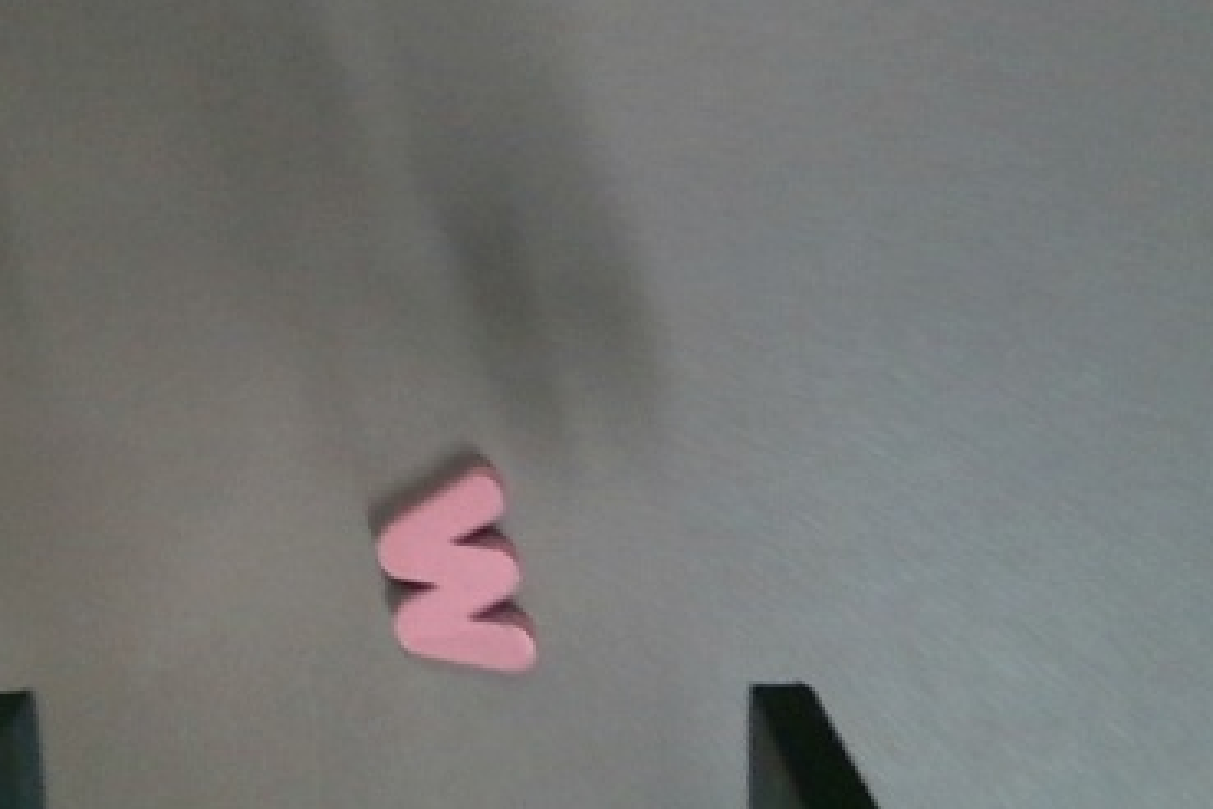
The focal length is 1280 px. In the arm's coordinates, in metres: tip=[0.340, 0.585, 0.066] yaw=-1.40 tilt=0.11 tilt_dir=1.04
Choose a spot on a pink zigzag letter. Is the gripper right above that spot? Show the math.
Pink zigzag letter: pixel (461, 619)
Spot straight below the gripper: (445, 565)
Gap right in the image ≈ 0.002 m
Gap up in the image ≈ -0.011 m
Image right, in the arm's axes = (cos(yaw), sin(yaw)) = (cos(-1.40), sin(-1.40)) = (0.170, -0.985)
Image up, in the arm's axes = (-sin(yaw), cos(yaw)) = (0.985, 0.170)
Move = gap right * image right + gap up * image up = 0.002 * (0.170, -0.985) + (-0.011) * (0.985, 0.170) = (-0.010, -0.004) m
Goal = tip + move = (0.340, 0.585) + (-0.010, -0.004) = (0.330, 0.581) m
Length of the move = sqrt((-0.010)^2 + (-0.004)^2) = 0.011 m
Lined up (within 0.02 m)? 0.011 < 0.02, so yes
